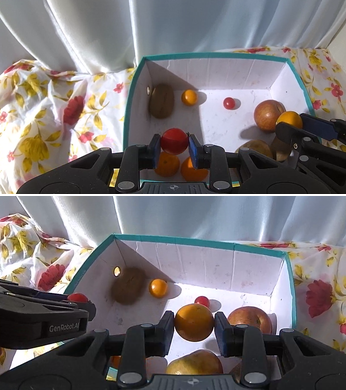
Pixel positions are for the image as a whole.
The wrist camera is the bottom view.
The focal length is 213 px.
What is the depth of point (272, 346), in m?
0.084
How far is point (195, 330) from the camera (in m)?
0.129
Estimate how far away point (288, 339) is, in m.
0.079
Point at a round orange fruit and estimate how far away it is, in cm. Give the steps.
Position in the image: (194, 322)
Opposite edges: (191, 303), (197, 341)
Apparent span = √((197 - 191)² + (341 - 303)²) = 38 px
Physical span ≈ 2.5 cm
Distance = focal length × physical span / apparent span = 213 × 2.5 / 38 = 14.0 cm
